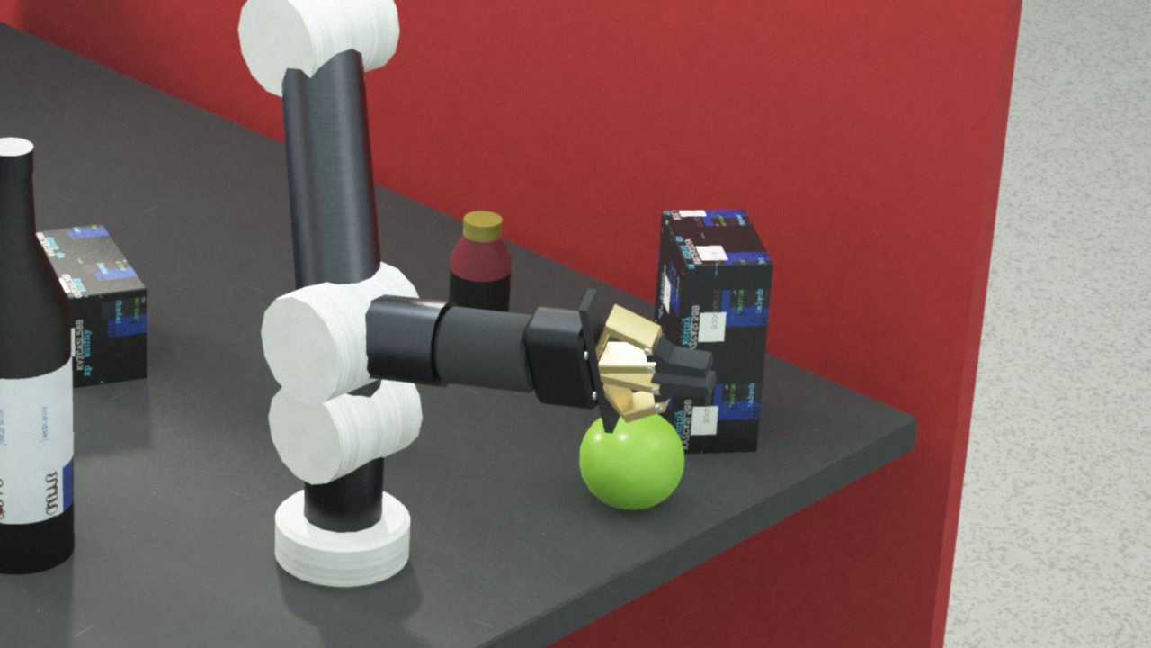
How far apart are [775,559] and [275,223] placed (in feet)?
1.671

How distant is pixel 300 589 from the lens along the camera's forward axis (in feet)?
7.288

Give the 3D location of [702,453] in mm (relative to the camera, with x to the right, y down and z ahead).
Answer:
(95, 97, 2428)

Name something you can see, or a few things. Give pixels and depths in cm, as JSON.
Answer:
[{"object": "bottle", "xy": [481, 265], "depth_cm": 252.7}]

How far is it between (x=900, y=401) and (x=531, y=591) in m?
0.453

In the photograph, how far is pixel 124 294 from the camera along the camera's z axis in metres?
2.450

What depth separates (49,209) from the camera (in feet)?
9.050

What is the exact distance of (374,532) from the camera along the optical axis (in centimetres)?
222.6

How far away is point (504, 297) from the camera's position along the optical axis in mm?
2549

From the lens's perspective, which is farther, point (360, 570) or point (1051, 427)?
point (1051, 427)

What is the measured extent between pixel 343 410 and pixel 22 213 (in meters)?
0.249

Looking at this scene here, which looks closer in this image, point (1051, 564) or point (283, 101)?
point (283, 101)

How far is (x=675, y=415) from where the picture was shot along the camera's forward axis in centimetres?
241.0

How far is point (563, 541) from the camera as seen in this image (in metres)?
2.300

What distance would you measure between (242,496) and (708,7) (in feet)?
1.853

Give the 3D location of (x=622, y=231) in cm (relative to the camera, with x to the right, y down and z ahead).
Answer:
(3.9, -7.7, 271.6)

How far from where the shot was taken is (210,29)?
9.842ft

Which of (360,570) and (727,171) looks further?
(727,171)
